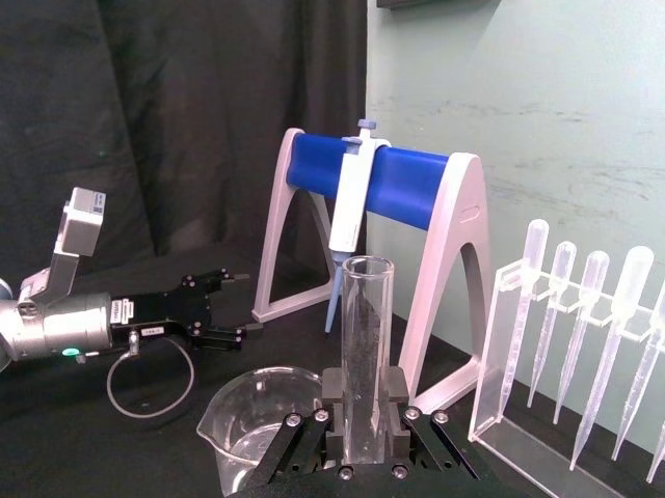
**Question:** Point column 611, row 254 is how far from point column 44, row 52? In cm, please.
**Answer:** 94 cm

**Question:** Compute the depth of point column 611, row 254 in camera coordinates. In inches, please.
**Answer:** 25 in

